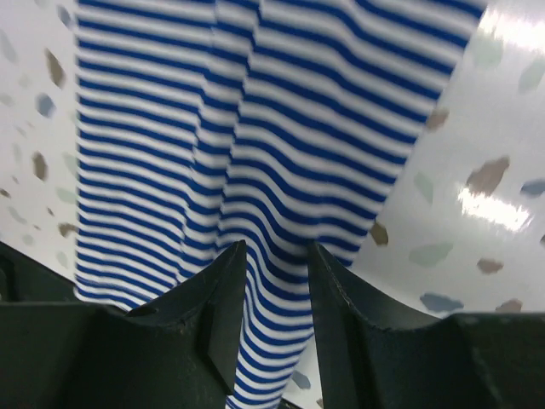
Of the point at (155, 256) and the point at (332, 305), which has the smaller depth?
The point at (332, 305)
Of the point at (244, 124) and the point at (415, 66), which has the smaller depth?
The point at (415, 66)
Of the point at (527, 142) and the point at (217, 216), which has the smaller depth?
The point at (527, 142)
How far off is the point at (443, 121) from whoever took this picture? (Unit: cm)
13.8 cm
How far from the point at (155, 256) is the point at (527, 142)? (Unit: cm)
20.6 cm
